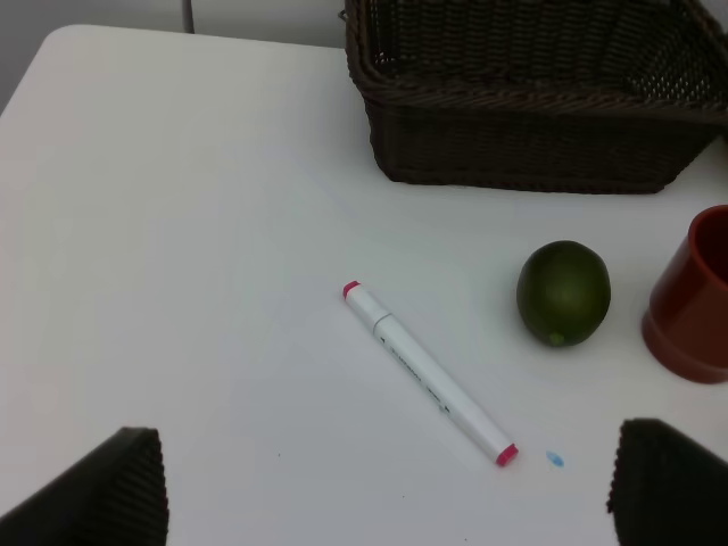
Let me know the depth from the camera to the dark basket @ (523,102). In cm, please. Approximately 45.9 centimetres.
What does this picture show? A white table holds a white marker with pinkish-red ends, a dark green rounded object, a red cup lying on its side and a dark woven basket, with black gripper fingers at the lower edges.
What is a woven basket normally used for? It is used for holding or carrying things.
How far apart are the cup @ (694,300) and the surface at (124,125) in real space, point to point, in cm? Approximately 44.4 centimetres.
